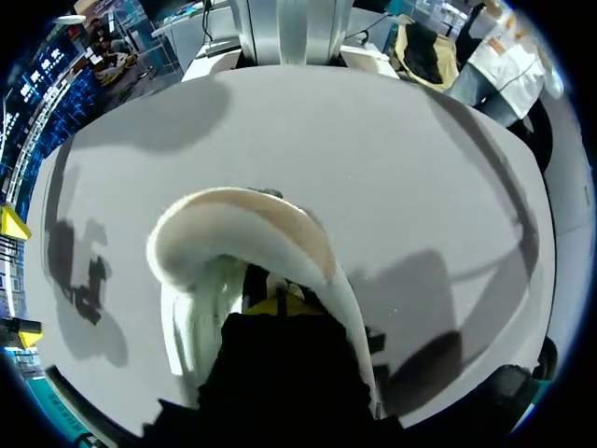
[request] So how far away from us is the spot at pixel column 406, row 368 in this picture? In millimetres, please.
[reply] 124 mm
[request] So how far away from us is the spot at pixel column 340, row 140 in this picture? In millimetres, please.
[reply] 177 mm
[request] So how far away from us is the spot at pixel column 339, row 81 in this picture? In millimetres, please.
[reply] 203 mm
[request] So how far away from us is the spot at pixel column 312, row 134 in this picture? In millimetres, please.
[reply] 178 mm
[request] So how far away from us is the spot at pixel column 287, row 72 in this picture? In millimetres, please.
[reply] 207 mm
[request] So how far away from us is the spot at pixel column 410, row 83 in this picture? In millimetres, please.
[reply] 212 mm
